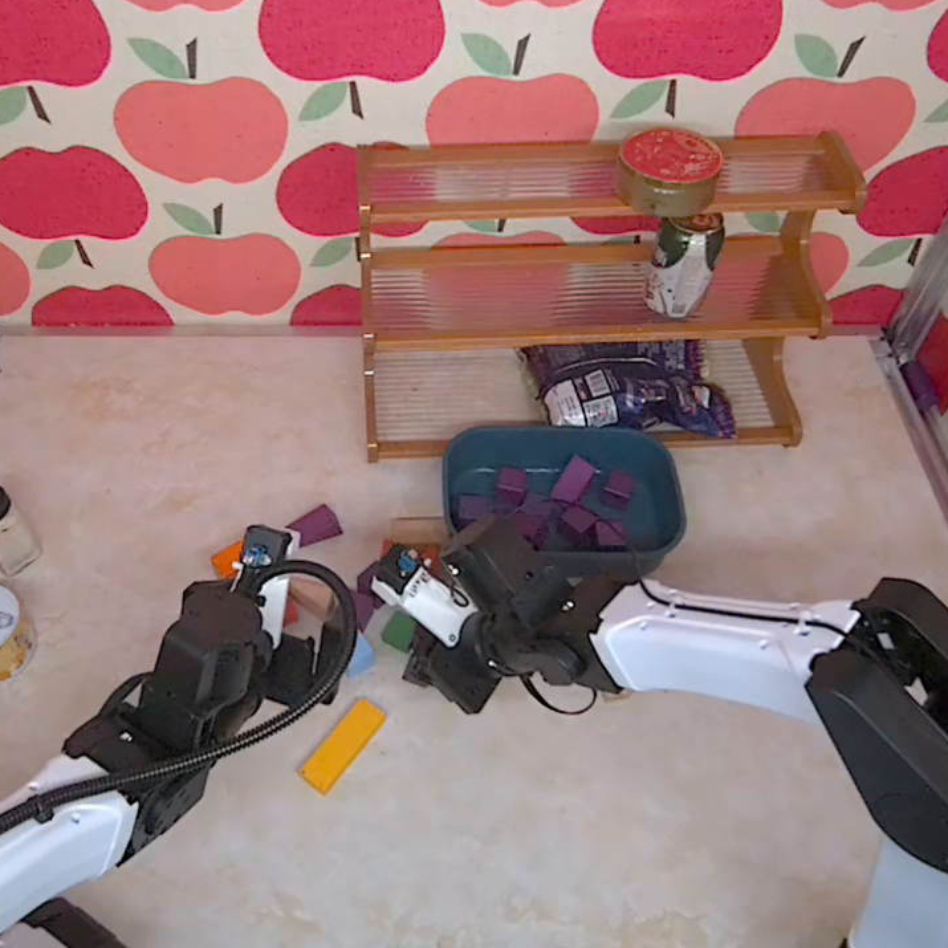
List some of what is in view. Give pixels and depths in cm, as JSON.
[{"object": "purple wedge block", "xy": [318, 525], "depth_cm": 103.7}, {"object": "red lidded tin can", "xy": [675, 171], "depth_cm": 90.5}, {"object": "yellow long block", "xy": [355, 729], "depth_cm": 90.1}, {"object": "teal plastic storage bin", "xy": [595, 500], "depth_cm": 106.4}, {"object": "wooden three-tier shelf", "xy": [507, 288], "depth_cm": 121.1}, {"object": "purple snack bag", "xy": [577, 385], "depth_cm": 108.5}]
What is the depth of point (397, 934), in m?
0.798
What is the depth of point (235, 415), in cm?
116.2
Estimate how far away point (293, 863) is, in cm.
83.2
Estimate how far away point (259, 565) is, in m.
0.725
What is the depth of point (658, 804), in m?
0.867
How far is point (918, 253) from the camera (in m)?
1.184
